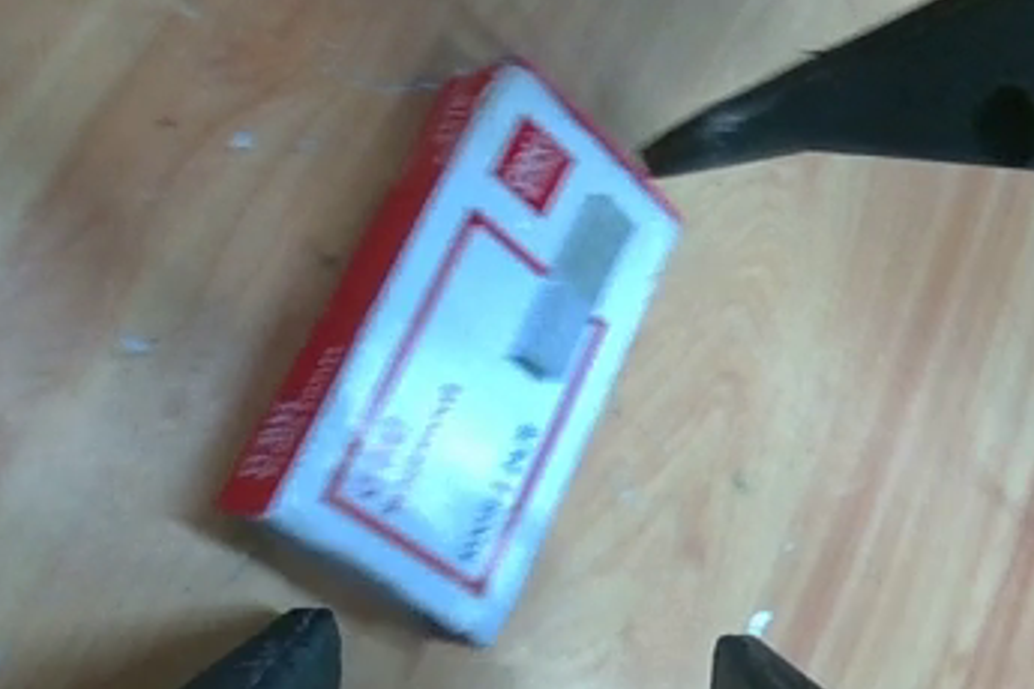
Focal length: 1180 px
width of the red-and-white box at (x=415, y=453) (cm): 3.9
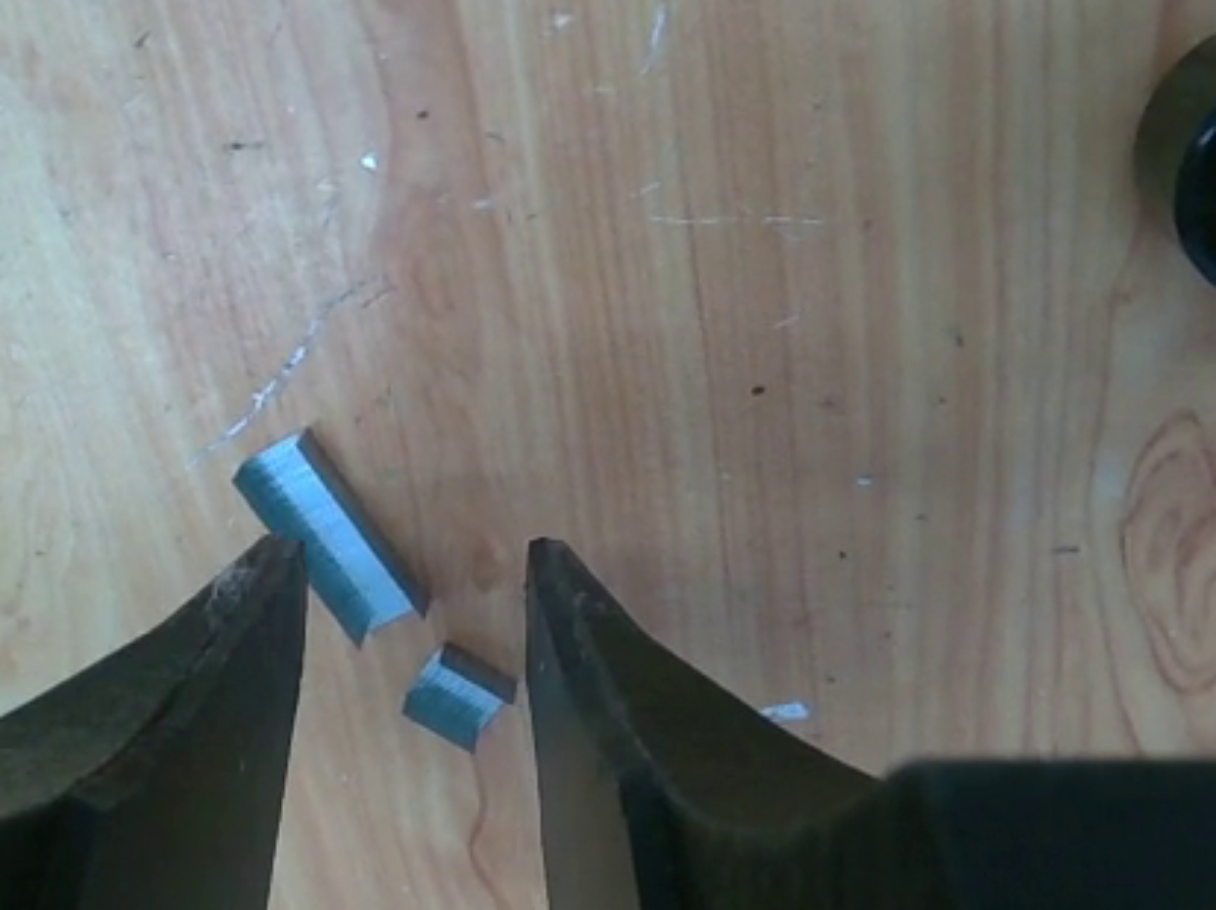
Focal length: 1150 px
width of the tiny fragment at (x=459, y=694) (cm): 1.5
